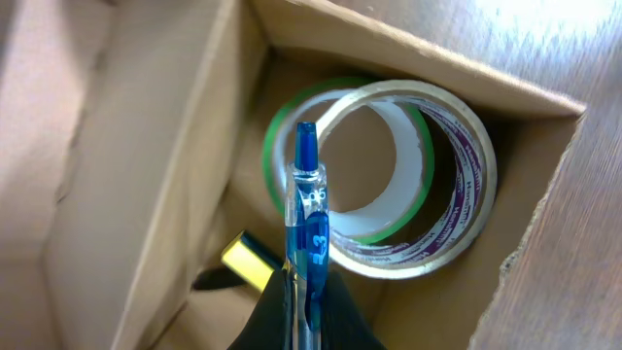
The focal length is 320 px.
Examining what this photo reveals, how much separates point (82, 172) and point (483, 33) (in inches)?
10.43

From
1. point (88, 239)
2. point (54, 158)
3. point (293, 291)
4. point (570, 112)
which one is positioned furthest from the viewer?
point (54, 158)

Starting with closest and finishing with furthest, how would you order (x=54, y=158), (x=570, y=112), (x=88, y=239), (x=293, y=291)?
(x=293, y=291) → (x=570, y=112) → (x=88, y=239) → (x=54, y=158)

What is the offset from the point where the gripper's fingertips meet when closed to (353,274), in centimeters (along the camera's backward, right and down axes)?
(-12.6, 2.9, 3.6)

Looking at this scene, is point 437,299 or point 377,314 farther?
point 377,314

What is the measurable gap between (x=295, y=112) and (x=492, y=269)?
11.5 cm

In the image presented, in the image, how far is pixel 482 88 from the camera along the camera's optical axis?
12.2 cm

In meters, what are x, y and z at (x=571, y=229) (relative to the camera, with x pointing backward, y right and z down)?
(-0.220, 0.182, 0.038)

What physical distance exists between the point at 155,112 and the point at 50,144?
116 mm

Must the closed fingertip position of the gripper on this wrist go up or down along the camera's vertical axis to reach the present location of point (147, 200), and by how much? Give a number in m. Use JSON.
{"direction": "up", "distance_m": 0.024}

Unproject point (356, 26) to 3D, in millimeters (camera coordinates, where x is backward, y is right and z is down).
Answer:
(-111, 15, -53)

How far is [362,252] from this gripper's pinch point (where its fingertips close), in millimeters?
67

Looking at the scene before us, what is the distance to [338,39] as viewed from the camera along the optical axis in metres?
0.131

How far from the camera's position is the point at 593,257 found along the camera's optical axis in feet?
0.728

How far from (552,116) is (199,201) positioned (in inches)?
6.49

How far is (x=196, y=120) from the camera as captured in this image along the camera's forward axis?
12.1cm

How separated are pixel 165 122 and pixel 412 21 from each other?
0.543ft

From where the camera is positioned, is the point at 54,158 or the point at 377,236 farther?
the point at 54,158

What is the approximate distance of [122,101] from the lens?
15.9 cm

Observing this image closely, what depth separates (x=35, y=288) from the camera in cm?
19.7

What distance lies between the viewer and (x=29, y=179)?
19.5cm

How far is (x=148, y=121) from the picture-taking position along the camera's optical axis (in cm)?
13.6

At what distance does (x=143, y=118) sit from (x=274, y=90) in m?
0.090

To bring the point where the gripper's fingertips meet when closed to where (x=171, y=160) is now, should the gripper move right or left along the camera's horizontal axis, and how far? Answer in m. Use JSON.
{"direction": "left", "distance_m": 0.052}

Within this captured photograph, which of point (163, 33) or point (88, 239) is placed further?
point (88, 239)

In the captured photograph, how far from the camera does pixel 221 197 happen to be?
0.215 metres

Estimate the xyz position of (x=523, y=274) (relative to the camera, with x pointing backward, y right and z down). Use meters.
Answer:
(-0.224, 0.151, 0.071)
